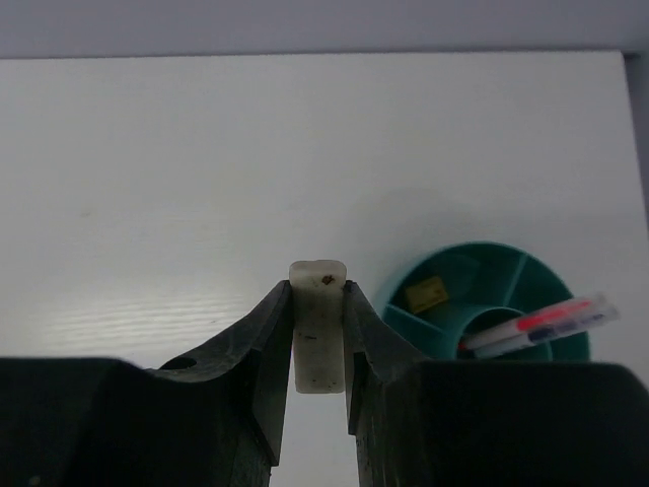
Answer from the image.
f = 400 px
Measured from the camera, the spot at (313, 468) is 12.9 in away.
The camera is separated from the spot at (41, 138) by 13.8 in.
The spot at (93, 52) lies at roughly 14.1 in from the camera.
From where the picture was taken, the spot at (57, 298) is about 13.2 in away.
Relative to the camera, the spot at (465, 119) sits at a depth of 15.1 in.
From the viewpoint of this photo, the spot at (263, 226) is 14.0 in away.
